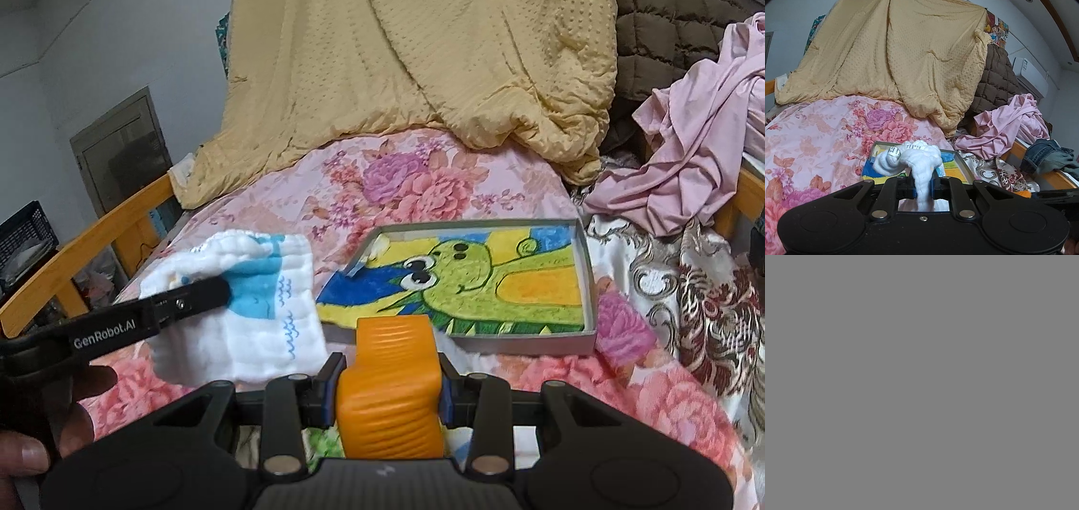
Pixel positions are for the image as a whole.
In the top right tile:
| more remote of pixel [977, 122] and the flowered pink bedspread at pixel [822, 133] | pixel [977, 122] |
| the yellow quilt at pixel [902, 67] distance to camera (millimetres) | 867 |
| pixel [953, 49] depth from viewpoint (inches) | 38.3 |
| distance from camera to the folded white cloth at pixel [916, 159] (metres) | 0.130 |
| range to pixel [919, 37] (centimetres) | 94.8 |
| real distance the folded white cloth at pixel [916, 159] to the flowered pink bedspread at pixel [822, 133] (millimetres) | 473 |
